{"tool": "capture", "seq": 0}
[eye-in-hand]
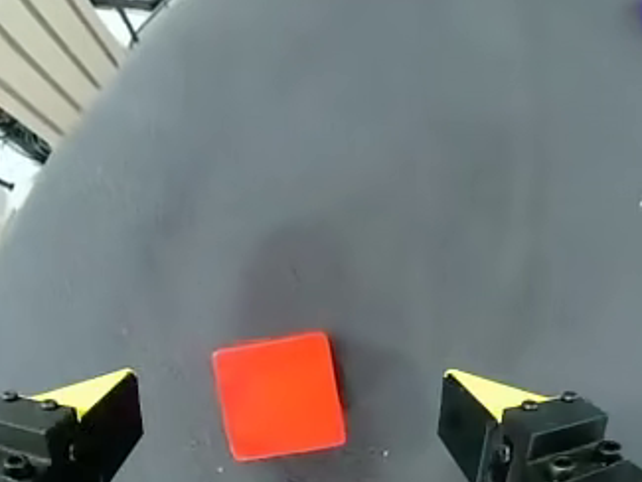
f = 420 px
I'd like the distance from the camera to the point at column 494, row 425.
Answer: 7.6 centimeters.
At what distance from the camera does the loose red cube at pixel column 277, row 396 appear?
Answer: 9.6 centimeters.
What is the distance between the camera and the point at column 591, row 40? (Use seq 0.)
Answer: 15.0 centimeters.
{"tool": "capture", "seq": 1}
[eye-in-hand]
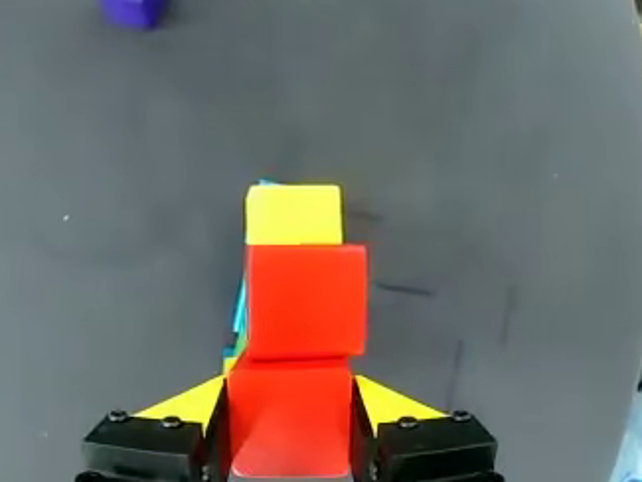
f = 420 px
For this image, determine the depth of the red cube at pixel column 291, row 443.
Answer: 10.0 centimeters.
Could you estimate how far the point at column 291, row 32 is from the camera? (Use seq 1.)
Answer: 22.9 centimeters.
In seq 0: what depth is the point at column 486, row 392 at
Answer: 8.9 centimeters.
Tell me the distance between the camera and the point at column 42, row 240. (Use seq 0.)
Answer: 13.6 centimeters.
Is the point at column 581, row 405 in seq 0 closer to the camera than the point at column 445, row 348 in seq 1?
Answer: Yes.
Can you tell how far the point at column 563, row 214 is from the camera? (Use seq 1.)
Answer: 25.6 centimeters.
